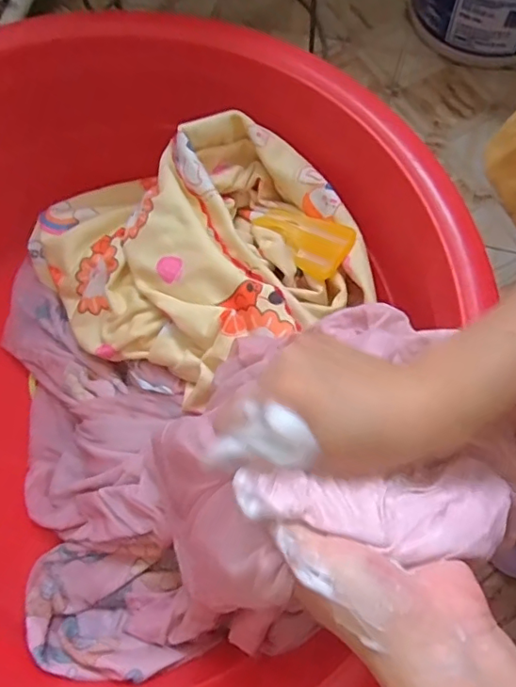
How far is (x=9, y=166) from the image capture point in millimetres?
625

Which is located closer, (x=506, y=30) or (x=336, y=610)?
(x=336, y=610)

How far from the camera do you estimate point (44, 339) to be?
619 mm

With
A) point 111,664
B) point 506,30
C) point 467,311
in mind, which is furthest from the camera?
point 506,30

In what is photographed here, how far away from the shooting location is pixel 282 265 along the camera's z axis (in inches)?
20.65

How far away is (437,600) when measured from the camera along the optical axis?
0.234 metres

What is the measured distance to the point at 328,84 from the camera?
0.513m

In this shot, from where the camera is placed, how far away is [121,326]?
542 millimetres

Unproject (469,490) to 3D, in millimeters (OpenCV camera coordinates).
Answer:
(110, 76, 283)

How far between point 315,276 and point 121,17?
31.9 centimetres

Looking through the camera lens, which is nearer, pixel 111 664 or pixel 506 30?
pixel 111 664

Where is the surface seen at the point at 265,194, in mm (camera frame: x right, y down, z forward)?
(7, -157, 574)

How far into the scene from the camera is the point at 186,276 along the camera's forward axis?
1.654 feet

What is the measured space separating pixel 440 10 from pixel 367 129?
385 millimetres

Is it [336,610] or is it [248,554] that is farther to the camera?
[248,554]

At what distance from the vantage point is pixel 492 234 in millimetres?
684

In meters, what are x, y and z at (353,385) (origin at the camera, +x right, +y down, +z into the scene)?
(0.046, 0.020, 0.263)

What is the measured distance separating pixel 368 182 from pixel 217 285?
17.4cm

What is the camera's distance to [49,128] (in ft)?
1.998

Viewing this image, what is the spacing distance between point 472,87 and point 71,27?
54.0cm

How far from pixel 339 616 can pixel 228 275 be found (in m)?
0.327

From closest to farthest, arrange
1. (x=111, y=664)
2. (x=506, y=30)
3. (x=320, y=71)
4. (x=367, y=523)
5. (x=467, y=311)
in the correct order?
(x=367, y=523) → (x=467, y=311) → (x=111, y=664) → (x=320, y=71) → (x=506, y=30)
